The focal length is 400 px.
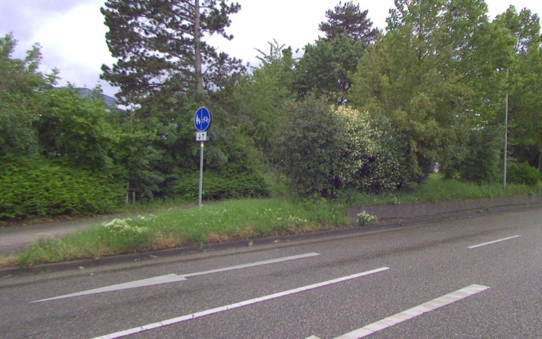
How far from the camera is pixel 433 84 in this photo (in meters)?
16.1

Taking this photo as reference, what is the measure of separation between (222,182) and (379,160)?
839 centimetres

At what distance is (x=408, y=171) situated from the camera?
1401 cm

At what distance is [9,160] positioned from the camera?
1163 cm

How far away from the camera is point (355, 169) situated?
12285 millimetres

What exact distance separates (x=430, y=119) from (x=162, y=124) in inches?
457

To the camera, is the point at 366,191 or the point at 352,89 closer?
the point at 366,191

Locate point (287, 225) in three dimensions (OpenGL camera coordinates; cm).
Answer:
(41, -132, -995)

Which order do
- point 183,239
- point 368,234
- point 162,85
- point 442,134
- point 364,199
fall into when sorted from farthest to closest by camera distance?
point 162,85, point 442,134, point 364,199, point 368,234, point 183,239

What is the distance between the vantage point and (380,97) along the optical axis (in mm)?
15710

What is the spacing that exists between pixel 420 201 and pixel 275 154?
574 cm

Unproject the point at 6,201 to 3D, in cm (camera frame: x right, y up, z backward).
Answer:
(-703, -83, -1128)

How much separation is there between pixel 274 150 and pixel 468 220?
7440 millimetres

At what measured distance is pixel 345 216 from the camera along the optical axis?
11.4 m

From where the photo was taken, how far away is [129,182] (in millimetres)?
16992

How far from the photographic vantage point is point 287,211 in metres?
9.94

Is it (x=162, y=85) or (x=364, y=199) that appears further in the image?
(x=162, y=85)

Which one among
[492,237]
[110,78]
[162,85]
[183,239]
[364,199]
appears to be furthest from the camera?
[110,78]

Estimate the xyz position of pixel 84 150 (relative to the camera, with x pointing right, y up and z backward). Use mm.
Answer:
(-6223, 626, -14054)

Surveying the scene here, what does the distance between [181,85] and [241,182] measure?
530 centimetres

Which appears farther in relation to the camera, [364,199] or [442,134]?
[442,134]

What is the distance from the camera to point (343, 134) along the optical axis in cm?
1268

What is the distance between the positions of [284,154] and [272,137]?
0.61 metres
